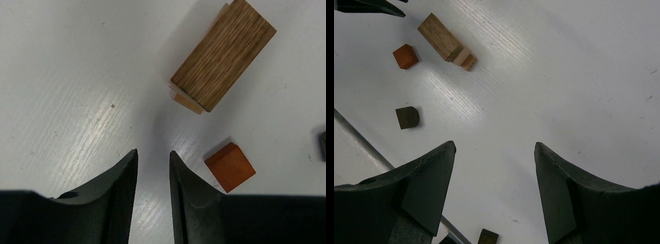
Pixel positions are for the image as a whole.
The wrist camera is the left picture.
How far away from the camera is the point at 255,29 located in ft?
0.40

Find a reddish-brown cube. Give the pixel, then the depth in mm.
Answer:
[229,167], 177 mm

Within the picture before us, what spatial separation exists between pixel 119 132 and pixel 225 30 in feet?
0.36

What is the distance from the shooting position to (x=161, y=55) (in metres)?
0.18

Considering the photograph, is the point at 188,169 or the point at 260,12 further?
the point at 260,12

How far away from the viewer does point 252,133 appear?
0.621ft

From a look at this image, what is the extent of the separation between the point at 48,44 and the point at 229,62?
139 millimetres

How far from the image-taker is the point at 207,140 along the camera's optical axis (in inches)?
7.39

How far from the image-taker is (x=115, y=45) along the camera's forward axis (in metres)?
0.17

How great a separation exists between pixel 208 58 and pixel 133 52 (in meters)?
0.07

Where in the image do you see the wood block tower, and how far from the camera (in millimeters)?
[223,54], 122 millimeters

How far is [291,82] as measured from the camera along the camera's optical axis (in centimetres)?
18.6

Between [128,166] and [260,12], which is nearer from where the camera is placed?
[128,166]

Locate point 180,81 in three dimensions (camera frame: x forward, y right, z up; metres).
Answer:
(0.123, 0.010, 0.022)

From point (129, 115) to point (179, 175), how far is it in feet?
0.32

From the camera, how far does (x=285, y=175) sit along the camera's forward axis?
196mm

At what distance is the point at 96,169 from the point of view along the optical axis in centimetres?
18.5

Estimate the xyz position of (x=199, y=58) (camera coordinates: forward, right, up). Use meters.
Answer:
(0.122, 0.020, 0.035)
